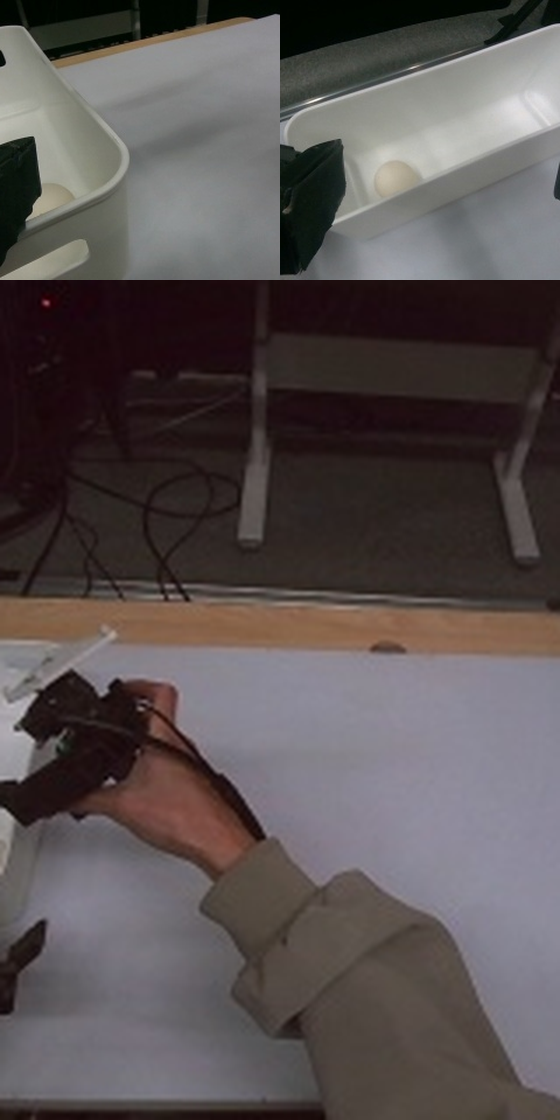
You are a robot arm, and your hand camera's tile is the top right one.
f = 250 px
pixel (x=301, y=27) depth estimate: 100.2 cm
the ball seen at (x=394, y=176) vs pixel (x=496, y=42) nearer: The ball seen at (x=394, y=176)
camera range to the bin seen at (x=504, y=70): 26.1 cm
